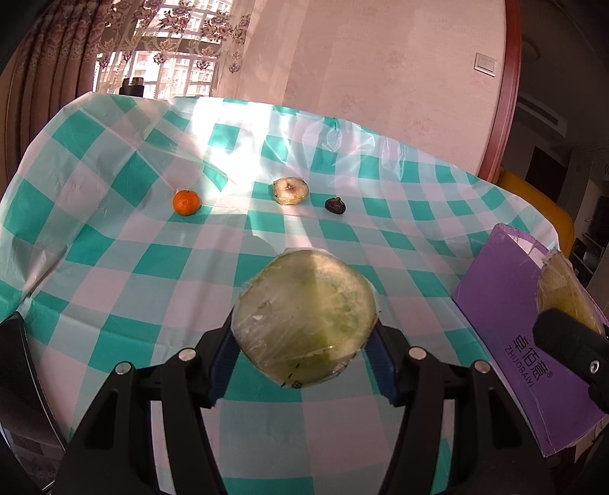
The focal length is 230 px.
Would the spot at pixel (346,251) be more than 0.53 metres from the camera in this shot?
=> No.
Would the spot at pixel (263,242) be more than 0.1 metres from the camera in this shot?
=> Yes.
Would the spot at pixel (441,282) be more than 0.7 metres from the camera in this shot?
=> No.
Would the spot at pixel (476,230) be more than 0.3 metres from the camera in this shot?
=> Yes.
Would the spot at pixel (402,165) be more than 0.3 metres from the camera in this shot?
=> Yes.
